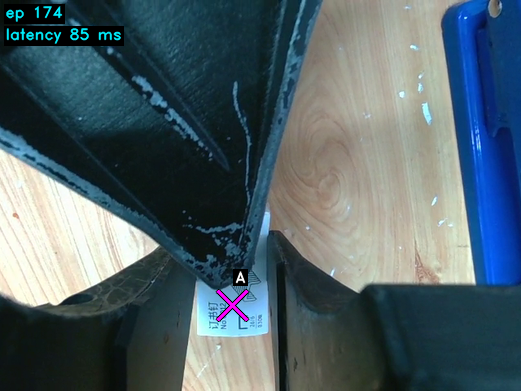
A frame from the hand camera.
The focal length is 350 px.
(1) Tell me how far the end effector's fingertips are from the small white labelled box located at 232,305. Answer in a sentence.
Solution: It measures 1.1 in.
